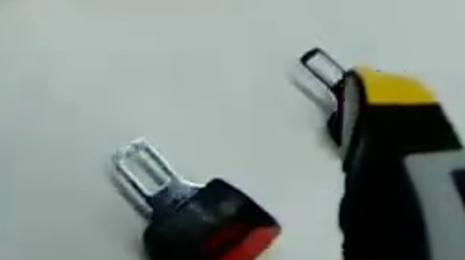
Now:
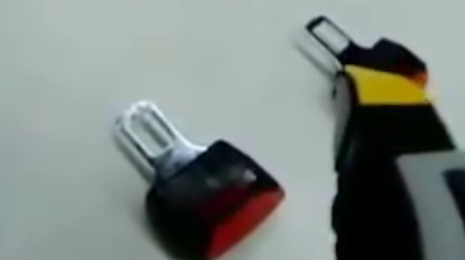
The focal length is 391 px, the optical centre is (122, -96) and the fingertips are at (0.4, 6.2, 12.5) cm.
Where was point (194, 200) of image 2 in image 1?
[191, 236]
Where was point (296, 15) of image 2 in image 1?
[290, 48]
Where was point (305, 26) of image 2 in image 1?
[299, 59]
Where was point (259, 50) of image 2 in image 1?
[253, 84]
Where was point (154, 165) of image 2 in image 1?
[150, 202]
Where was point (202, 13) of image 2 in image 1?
[194, 46]
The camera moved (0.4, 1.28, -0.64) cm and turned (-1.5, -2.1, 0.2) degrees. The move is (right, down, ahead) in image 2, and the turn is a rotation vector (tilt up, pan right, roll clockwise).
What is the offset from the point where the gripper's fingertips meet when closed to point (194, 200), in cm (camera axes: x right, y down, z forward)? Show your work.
In image 1: (191, 236)
Lens distortion: too large to triangulate
Estimated depth ≈ 12.0 cm
Right of the camera ≈ 2.9 cm
Down from the camera ≈ 11.8 cm
Offset = (right, down, depth) - fingertips = (2.9, 11.8, 12.0) - (0.4, 6.2, 12.5) = (2.5, 5.6, -0.5) cm
If I closed now, would that point be between the fingertips? no
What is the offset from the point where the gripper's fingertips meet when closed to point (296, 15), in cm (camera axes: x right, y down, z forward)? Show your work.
In image 1: (290, 48)
Lens distortion: too large to triangulate
Estimated depth ≈ 23.5 cm
Right of the camera ≈ 11.6 cm
Down from the camera ≈ 7.4 cm
Offset = (right, down, depth) - fingertips = (11.6, 7.4, 23.5) - (0.4, 6.2, 12.5) = (11.2, 1.2, 11.0) cm
If I closed now, would that point be between the fingertips? no
